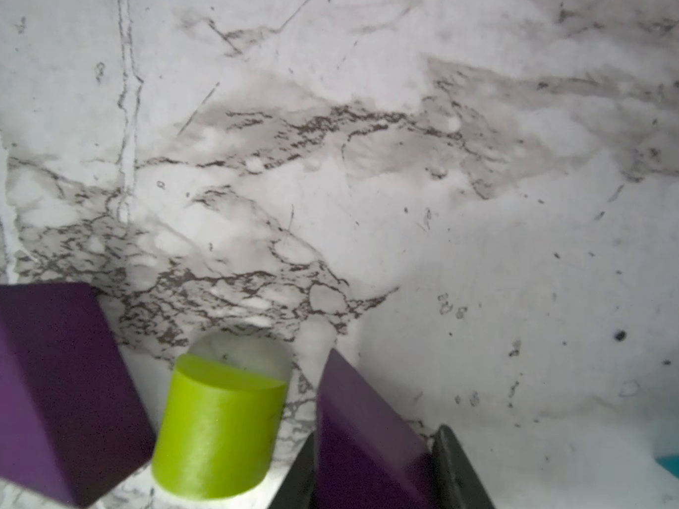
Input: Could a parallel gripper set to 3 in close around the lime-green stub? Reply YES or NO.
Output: YES
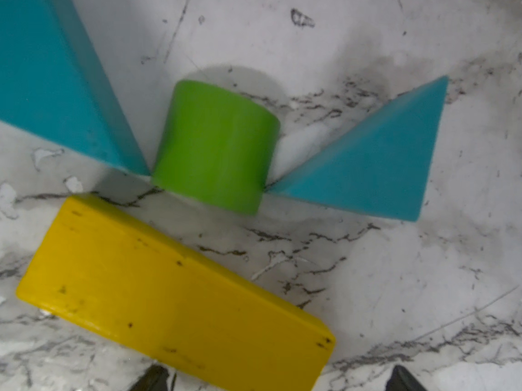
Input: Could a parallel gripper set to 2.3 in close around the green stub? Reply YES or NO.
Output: YES
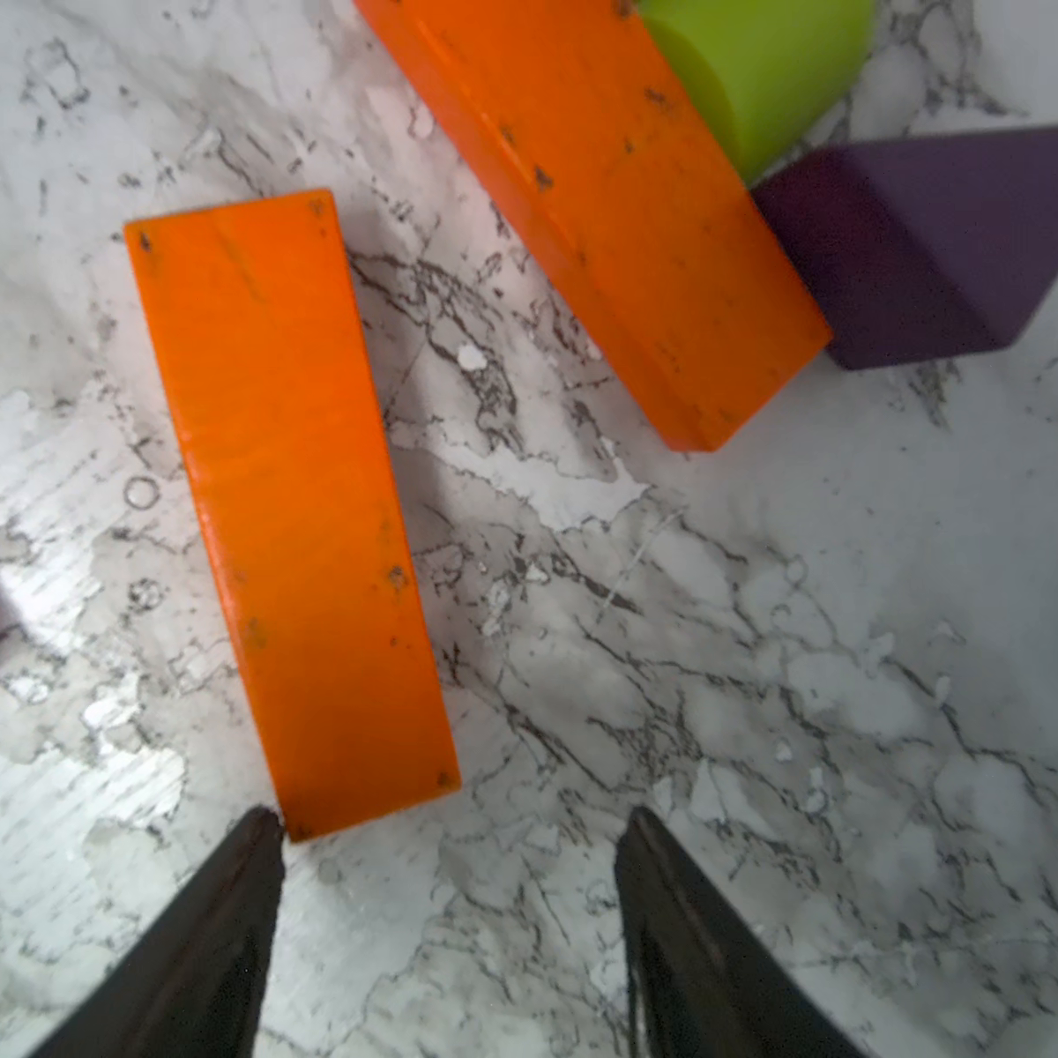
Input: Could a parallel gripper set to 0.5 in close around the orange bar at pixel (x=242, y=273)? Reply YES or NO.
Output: NO
